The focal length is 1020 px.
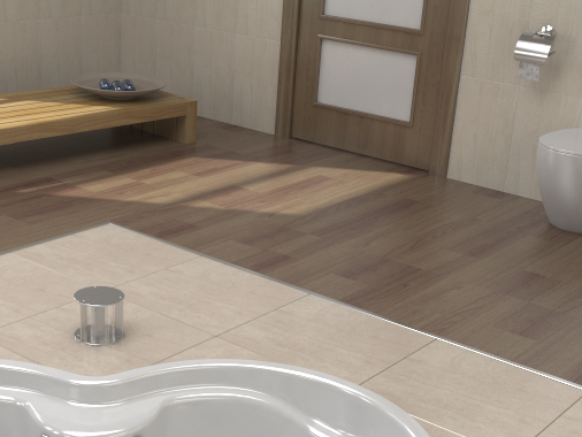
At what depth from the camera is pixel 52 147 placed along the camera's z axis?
5079mm

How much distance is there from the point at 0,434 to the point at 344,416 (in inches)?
37.9

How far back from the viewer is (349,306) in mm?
3412

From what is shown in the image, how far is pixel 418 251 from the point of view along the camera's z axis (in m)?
3.99

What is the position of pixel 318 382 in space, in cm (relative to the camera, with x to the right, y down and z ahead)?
(8, 46, 286)

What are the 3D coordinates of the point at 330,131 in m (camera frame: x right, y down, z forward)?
(0.21, -0.45, 5.43)

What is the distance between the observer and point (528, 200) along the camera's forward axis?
15.6 ft

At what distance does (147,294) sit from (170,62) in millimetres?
2864

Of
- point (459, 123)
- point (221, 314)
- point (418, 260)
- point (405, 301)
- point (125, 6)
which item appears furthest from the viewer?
point (125, 6)

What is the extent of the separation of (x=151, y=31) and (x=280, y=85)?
3.26 feet

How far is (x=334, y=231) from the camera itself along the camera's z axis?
415cm

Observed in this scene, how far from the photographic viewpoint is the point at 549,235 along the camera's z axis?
4.30 metres

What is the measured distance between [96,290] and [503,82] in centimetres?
246

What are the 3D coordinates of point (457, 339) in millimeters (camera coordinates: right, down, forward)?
(526, 385, 3222)

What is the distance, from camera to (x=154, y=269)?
3.61 metres

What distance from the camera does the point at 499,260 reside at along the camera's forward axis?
396cm

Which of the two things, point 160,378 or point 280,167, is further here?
point 280,167

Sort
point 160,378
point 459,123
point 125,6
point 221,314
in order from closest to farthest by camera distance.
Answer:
point 160,378
point 221,314
point 459,123
point 125,6

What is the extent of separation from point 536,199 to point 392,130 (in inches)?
32.7

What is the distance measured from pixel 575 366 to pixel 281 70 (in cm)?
286

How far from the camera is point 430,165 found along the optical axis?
5.08 m

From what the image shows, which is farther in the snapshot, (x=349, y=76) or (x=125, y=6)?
(x=125, y=6)

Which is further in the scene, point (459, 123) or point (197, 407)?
point (459, 123)
